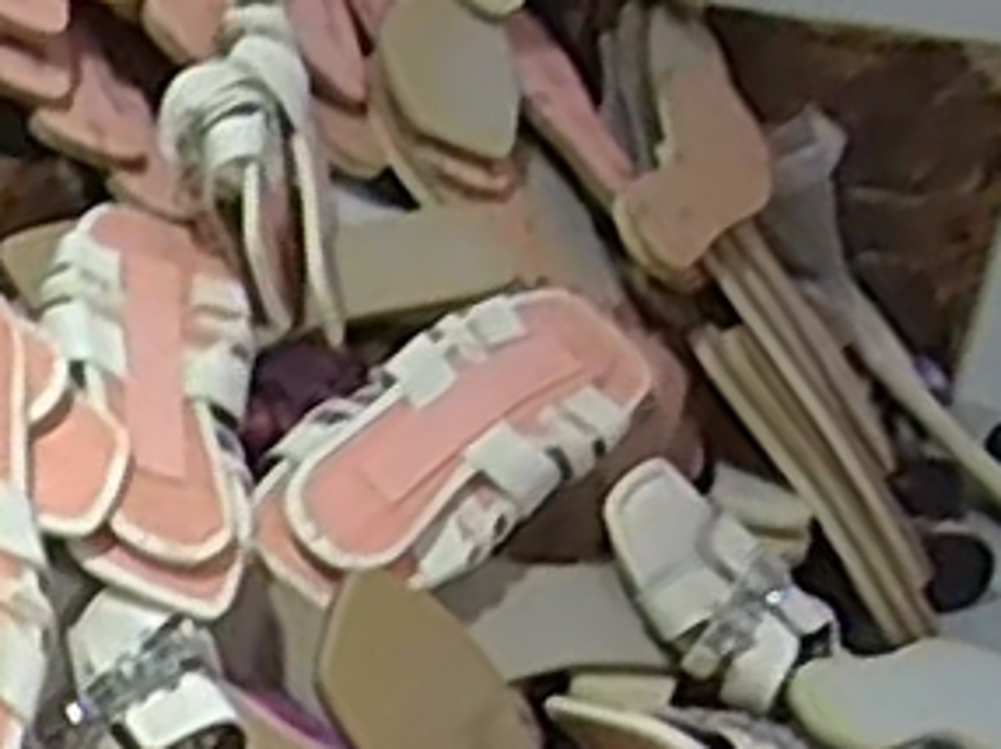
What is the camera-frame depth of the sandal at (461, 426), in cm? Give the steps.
Edge pixels: (288, 583), (611, 315)
True size across the view ≈ 19.7 cm
Size in pixels = √((611 - 288)² + (583 - 315)²) = 420 px
Focal length ≈ 1950 px
Distance from the camera = focal length × true size / size in pixels = 1950 × 19.7 / 420 = 91.5 cm
